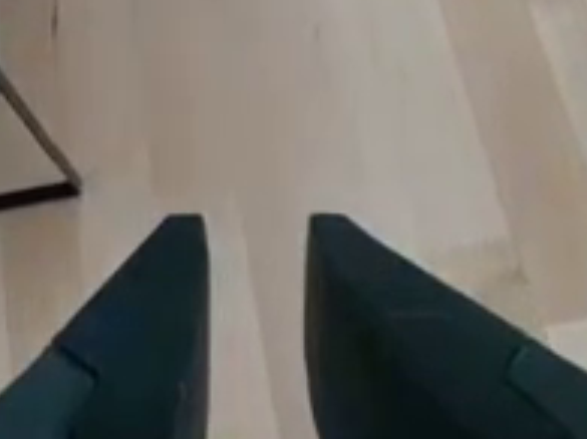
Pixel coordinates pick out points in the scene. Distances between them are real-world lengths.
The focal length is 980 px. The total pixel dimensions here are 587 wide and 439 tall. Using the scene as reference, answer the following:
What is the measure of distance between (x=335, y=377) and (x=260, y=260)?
18.07 inches

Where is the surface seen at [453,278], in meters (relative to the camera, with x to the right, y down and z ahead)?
(0.082, 0.029, 0.540)

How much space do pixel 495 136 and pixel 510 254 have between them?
0.068 metres

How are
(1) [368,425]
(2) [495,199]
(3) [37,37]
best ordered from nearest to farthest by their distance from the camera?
(1) [368,425] → (2) [495,199] → (3) [37,37]

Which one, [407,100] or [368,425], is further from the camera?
[407,100]

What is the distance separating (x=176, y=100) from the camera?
0.591m

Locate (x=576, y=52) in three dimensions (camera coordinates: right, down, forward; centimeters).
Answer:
(16.0, -9.7, 57.9)

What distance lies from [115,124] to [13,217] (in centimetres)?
8.4

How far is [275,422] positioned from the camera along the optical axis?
523 mm

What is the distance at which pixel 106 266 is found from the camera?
21.98 inches

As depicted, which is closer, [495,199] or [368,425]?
[368,425]

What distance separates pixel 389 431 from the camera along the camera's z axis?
0.262ft

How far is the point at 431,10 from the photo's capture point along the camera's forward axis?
0.597m

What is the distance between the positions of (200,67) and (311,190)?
0.107m

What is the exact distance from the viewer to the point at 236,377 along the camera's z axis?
0.532 metres

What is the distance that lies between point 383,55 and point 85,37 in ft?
0.622

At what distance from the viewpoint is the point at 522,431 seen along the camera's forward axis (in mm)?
65

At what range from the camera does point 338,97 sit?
1.911ft

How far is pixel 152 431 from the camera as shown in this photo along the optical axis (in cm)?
6.2

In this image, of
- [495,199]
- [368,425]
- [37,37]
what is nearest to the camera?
[368,425]

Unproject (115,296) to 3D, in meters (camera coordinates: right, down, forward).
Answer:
(-0.015, 0.006, 0.082)
